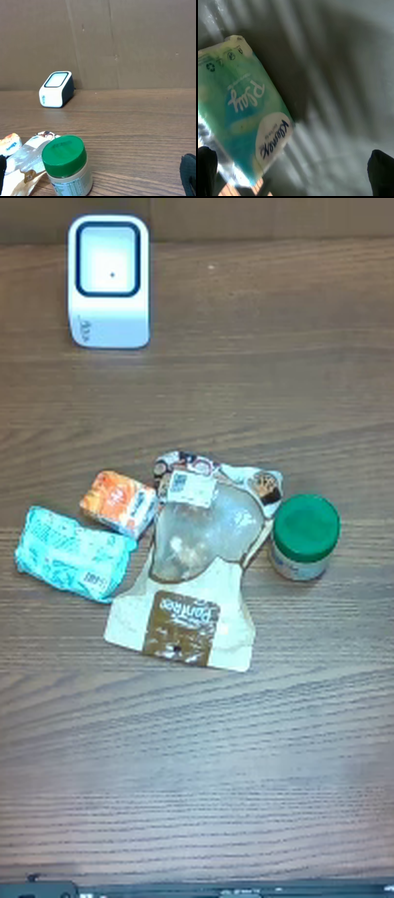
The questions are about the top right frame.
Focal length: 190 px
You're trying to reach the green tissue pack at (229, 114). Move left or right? Pretty sure it's left.
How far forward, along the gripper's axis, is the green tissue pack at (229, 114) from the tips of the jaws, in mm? 9 mm ahead.
